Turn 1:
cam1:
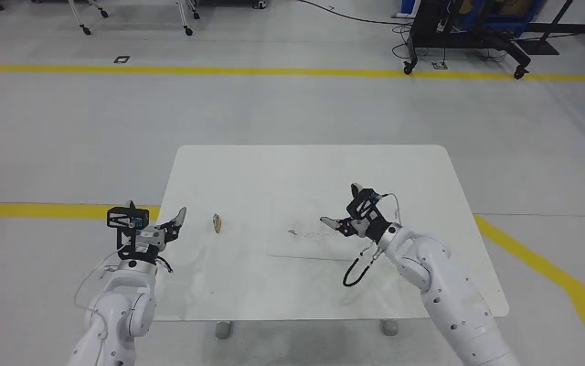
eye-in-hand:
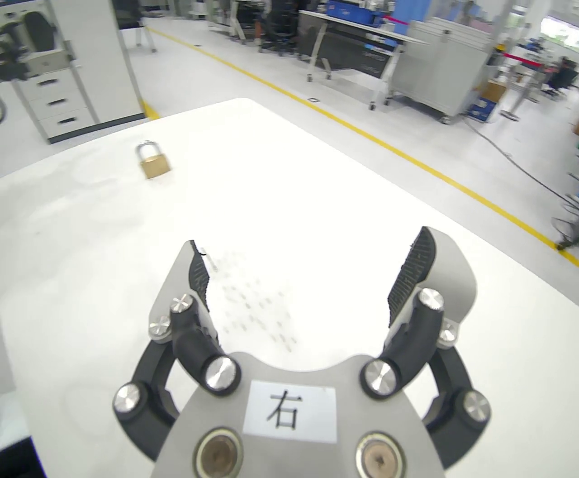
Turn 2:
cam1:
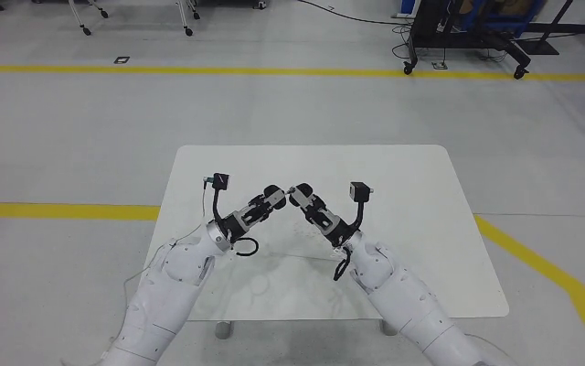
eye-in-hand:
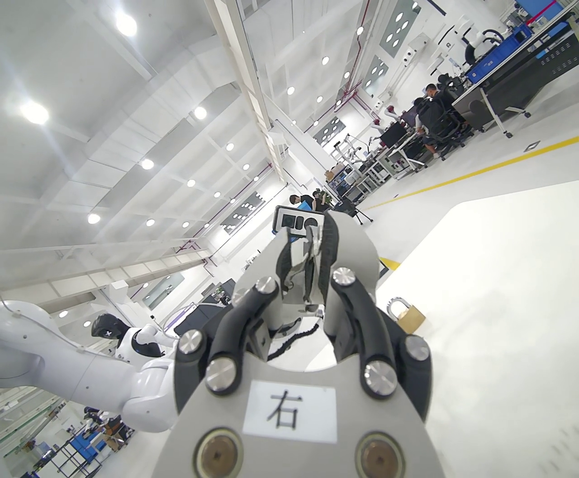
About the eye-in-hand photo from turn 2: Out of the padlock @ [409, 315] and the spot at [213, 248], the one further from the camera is the spot at [213, 248].
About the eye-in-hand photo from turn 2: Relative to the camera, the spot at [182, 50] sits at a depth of 2378 mm.
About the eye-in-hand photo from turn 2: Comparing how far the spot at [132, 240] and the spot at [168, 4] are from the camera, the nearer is the spot at [168, 4].
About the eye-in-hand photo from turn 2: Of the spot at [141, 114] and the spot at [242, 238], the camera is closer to the spot at [141, 114].
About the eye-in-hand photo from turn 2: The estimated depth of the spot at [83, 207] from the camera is 2881 mm.
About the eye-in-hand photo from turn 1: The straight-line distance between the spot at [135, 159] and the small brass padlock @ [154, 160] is 84 mm.
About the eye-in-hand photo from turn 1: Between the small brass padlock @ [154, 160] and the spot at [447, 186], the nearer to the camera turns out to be the small brass padlock @ [154, 160].
